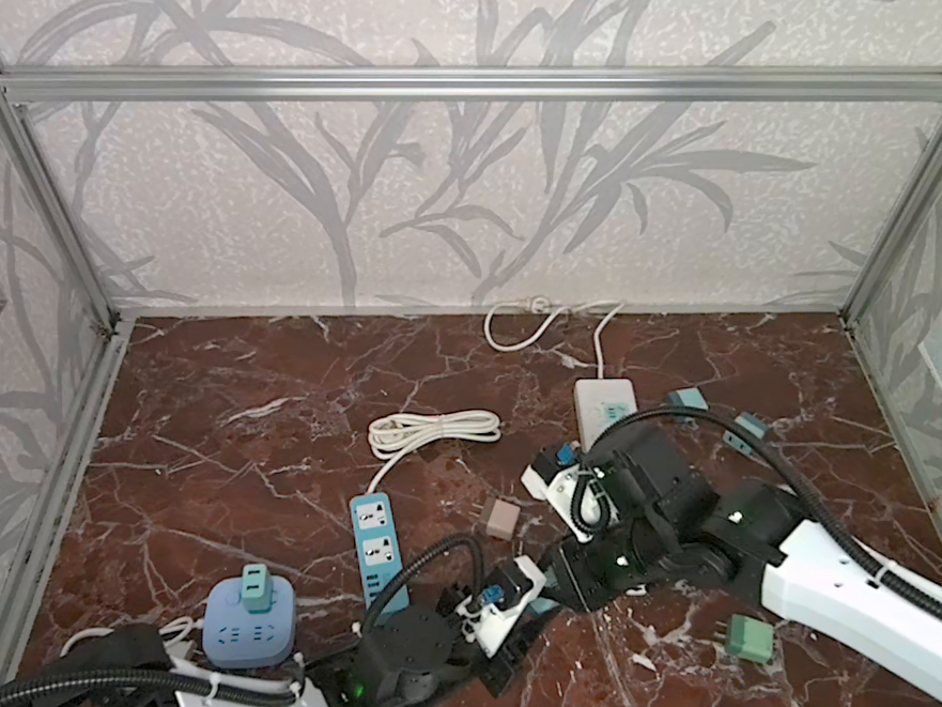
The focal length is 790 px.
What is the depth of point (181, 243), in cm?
118.9
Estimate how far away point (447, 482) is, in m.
1.056
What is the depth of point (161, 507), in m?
1.026
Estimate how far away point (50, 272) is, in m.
1.146
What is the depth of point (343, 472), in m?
1.060
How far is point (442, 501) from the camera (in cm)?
103.4
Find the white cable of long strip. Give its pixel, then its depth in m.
(616, 306), 1.256 m
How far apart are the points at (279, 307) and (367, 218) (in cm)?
23.6
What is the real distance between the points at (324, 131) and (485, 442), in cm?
47.3
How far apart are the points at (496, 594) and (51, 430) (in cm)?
78.3
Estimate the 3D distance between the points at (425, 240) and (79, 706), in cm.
83.1
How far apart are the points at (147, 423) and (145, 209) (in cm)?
30.9
